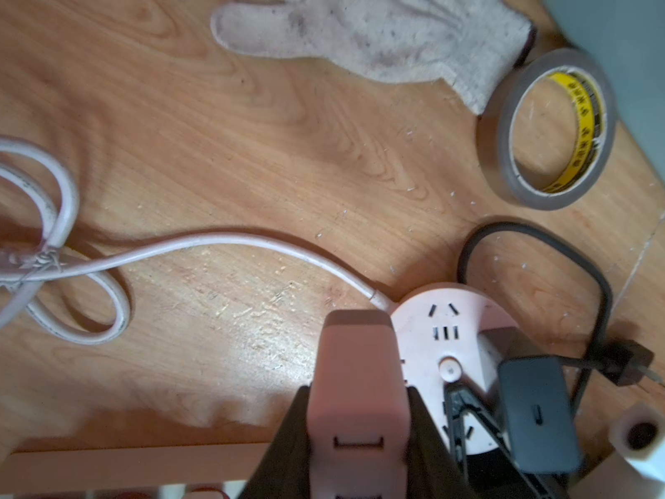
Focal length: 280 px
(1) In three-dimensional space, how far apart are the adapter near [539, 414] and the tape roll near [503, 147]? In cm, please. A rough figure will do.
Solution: 15 centimetres
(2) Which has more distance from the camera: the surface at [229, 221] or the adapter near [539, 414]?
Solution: The surface at [229, 221]
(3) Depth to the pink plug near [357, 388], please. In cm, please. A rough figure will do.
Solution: 7 centimetres
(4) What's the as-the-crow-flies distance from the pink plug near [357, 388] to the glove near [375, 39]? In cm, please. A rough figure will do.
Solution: 19 centimetres
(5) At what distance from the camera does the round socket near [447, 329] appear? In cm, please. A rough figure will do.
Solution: 19 centimetres
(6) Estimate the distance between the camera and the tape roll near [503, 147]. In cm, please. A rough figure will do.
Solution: 17 centimetres
